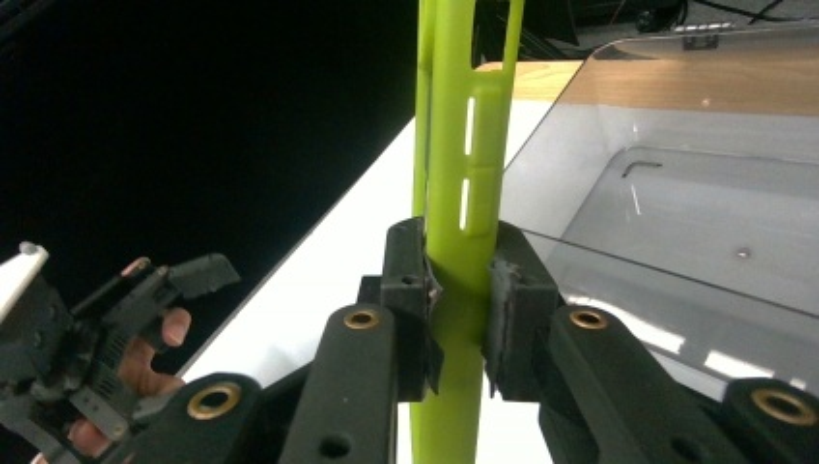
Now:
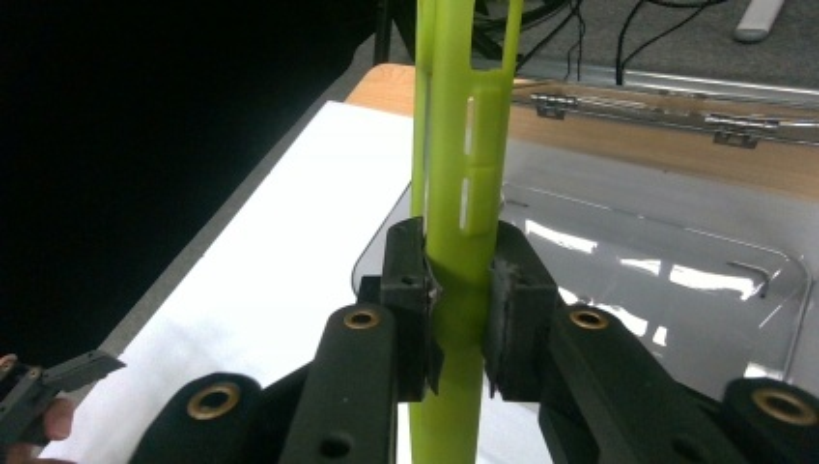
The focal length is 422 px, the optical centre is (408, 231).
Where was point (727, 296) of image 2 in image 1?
out of view
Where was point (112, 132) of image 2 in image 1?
[230, 146]
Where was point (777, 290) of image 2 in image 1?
out of view
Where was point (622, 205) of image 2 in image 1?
[784, 156]
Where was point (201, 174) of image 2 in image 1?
[300, 191]
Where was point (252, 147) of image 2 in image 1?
[346, 168]
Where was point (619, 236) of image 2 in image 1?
[783, 187]
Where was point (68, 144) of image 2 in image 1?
[195, 155]
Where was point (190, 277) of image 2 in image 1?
[299, 252]
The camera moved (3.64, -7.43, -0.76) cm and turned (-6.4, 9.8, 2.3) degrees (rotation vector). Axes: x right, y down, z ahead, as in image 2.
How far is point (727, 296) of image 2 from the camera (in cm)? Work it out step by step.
In image 1: out of view, so can't triangulate
Depth ≈ 26.8 cm
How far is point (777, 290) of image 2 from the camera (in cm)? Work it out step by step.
In image 1: out of view, so can't triangulate
Depth ≈ 25.9 cm
